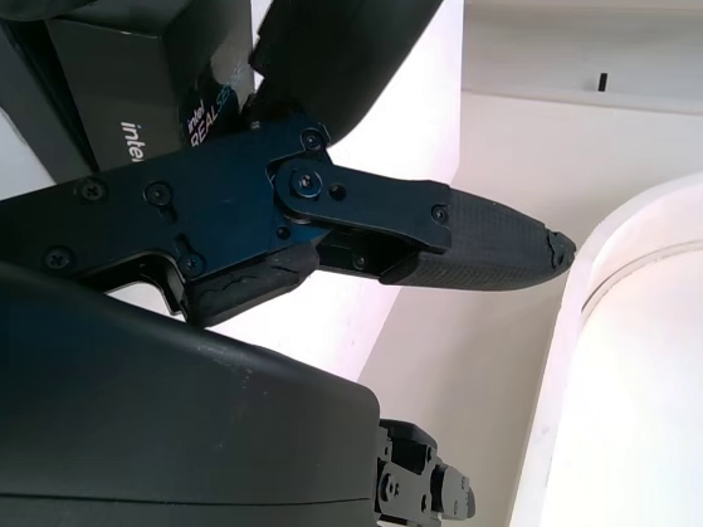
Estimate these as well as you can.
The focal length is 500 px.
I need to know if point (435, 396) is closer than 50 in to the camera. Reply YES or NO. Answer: YES
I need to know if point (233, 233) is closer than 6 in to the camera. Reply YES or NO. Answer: YES
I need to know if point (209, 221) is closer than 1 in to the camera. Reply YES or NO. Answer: NO
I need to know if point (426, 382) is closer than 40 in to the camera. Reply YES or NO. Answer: YES
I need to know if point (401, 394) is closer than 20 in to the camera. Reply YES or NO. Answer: NO
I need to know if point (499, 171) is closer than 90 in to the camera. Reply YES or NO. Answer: YES
